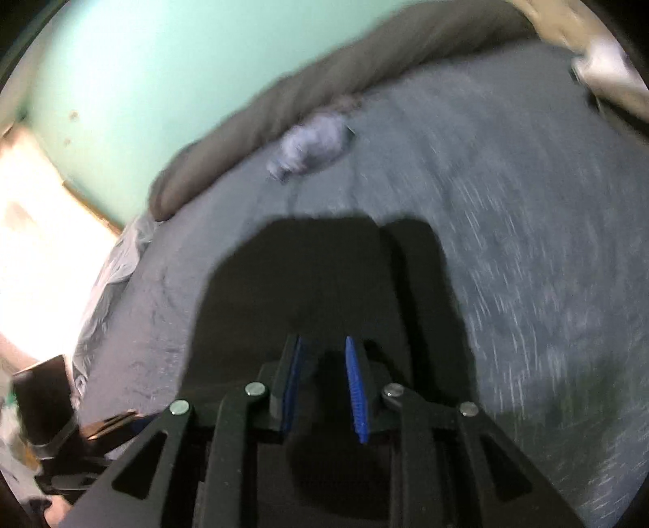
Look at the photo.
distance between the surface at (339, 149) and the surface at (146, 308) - 65 cm
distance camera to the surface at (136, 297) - 75 cm
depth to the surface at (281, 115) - 69 cm
